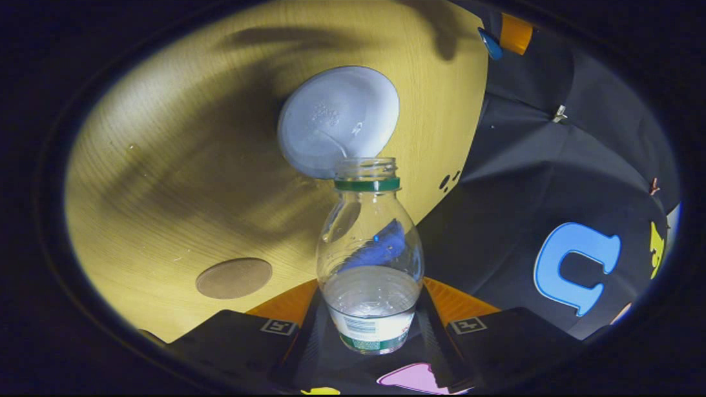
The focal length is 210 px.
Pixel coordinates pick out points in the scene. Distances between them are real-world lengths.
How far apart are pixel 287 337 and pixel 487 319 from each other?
0.279 ft

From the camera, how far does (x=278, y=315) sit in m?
0.083

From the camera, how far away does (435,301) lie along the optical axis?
0.094 m

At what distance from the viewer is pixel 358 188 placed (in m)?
0.095

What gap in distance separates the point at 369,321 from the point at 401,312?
0.71 inches

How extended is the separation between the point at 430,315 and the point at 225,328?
9.6 centimetres

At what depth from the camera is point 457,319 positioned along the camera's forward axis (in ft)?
0.235

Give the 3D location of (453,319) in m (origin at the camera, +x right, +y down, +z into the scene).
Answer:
(0.045, 0.061, 0.073)

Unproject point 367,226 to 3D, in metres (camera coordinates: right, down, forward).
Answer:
(0.007, 0.014, 0.097)

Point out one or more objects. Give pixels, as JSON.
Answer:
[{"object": "worktop", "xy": [170, 178]}, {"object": "single water bottle", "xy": [370, 249]}, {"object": "coaster", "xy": [234, 278]}, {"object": "teacup", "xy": [338, 120]}]

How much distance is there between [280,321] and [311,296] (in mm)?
35

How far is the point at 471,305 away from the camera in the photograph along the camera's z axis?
8.4 centimetres

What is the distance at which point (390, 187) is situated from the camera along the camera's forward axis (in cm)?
9.7

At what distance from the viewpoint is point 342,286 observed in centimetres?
9.8

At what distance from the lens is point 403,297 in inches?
3.80
